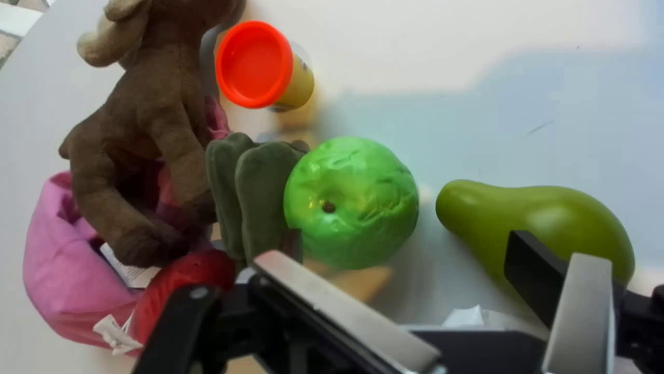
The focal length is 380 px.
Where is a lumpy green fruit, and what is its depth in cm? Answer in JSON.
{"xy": [351, 204], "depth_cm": 19.8}
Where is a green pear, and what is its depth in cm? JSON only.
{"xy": [483, 209], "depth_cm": 20.4}
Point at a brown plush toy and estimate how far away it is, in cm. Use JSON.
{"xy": [146, 126], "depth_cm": 24.6}
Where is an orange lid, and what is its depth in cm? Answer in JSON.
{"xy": [254, 53], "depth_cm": 23.6}
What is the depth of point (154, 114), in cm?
24.5
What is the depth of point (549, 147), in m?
0.23
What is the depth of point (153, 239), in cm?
24.0
